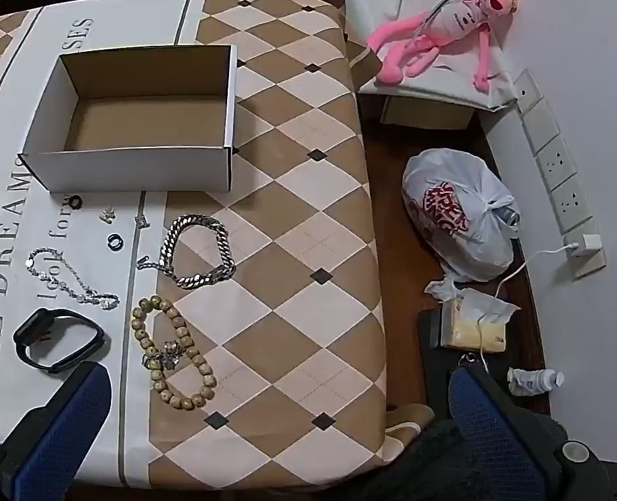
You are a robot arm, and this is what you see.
Input: How far apart are the spot at pixel [16, 166] and the spot at pixel [525, 456] in real space, point to point?
Output: 0.449 metres
Input: Who's closer to the camera, the spot at pixel [525, 456] or the spot at pixel [104, 356]?
Output: The spot at pixel [525, 456]
Input: Which one is deeper in the image, the spot at pixel [401, 289] or the spot at pixel [16, 166]?
Output: The spot at pixel [401, 289]
